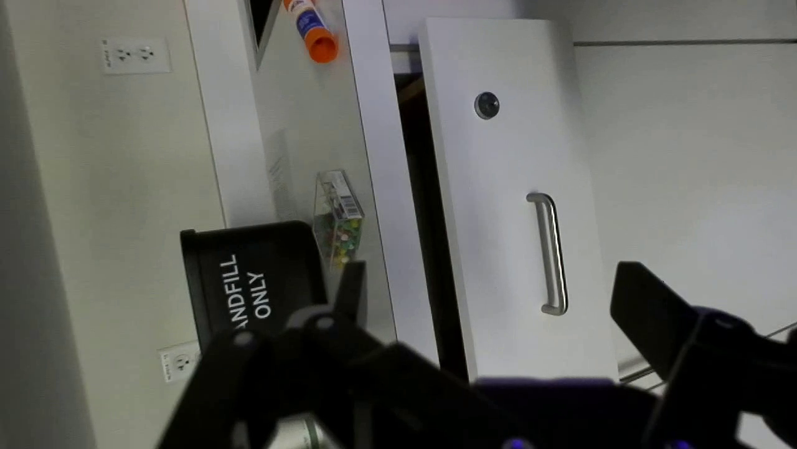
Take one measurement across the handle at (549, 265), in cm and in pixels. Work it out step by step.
Actual span ≈ 11.1 cm
Endpoints: (540, 193), (556, 315)
Span in pixels = √((556 − 540)² + (315 − 193)²) = 123 px
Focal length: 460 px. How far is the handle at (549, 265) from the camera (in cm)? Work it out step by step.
Distance = focal length × actual span ÷ span in pixels = 460 × 11.1 ÷ 123 = 41.5 cm
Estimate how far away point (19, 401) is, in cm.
78.7
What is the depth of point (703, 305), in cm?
64.7
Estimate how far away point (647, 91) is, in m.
0.614
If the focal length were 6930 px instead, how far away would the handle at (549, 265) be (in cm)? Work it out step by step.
Distance = focal length × actual span ÷ span in pixels = 6930 × 11.1 ÷ 123 = 625.4 cm
